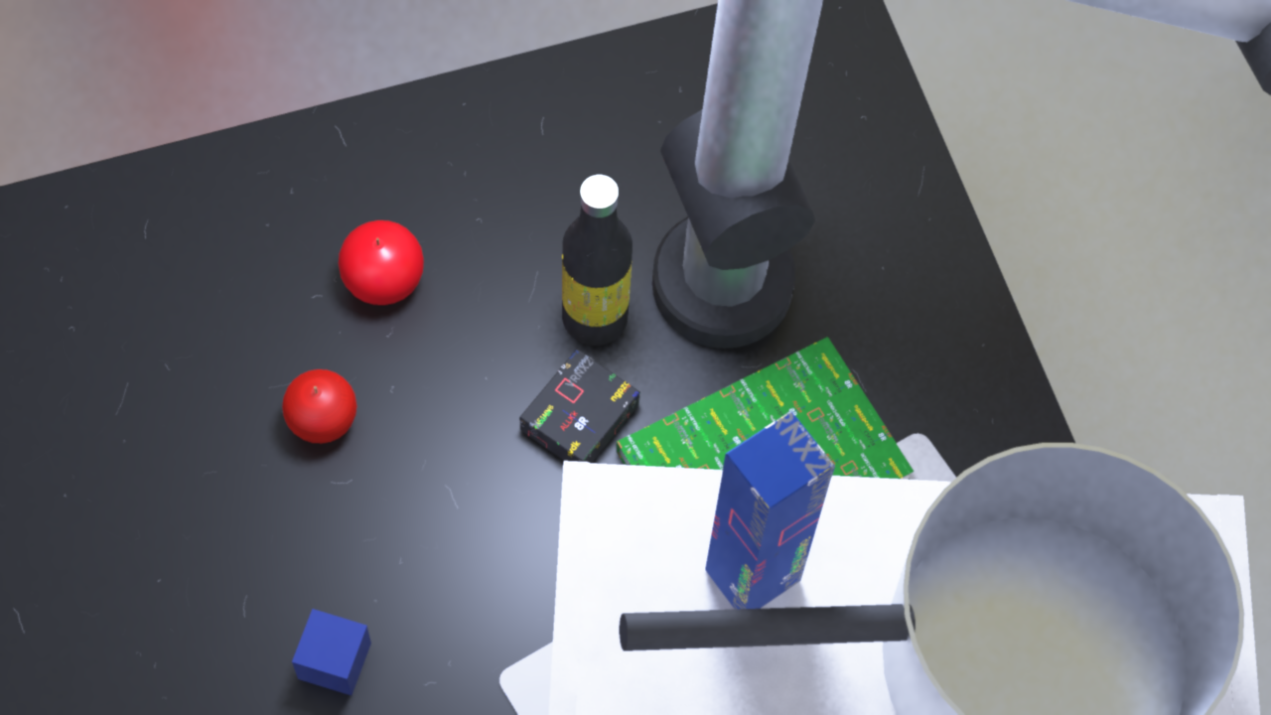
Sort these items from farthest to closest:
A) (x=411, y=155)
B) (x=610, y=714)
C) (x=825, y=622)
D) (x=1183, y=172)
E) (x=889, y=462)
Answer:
(x=1183, y=172), (x=411, y=155), (x=889, y=462), (x=610, y=714), (x=825, y=622)

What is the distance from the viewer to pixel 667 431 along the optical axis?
77.42 inches

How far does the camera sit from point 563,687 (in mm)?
1399

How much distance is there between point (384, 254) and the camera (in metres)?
1.982

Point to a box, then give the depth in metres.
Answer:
[579, 409], 1.969 metres

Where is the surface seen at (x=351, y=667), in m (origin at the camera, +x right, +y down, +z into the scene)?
(-0.233, 0.254, 1.844)

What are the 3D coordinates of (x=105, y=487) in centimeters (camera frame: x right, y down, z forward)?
(-46.0, 11.3, 195.5)

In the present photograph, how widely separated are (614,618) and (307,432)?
0.594 m

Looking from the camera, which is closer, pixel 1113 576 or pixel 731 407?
pixel 1113 576

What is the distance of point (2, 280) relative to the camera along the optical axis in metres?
2.036

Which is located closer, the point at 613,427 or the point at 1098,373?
the point at 613,427

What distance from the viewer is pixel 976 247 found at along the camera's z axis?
2082 millimetres

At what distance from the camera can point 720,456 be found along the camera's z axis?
6.424ft

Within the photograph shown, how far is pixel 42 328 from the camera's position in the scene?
2017mm

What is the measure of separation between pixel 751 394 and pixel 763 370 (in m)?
0.026

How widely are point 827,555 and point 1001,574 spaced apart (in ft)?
0.365

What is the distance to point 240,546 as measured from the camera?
6.352ft

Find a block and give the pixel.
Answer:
(332, 651)

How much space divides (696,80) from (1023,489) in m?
0.836
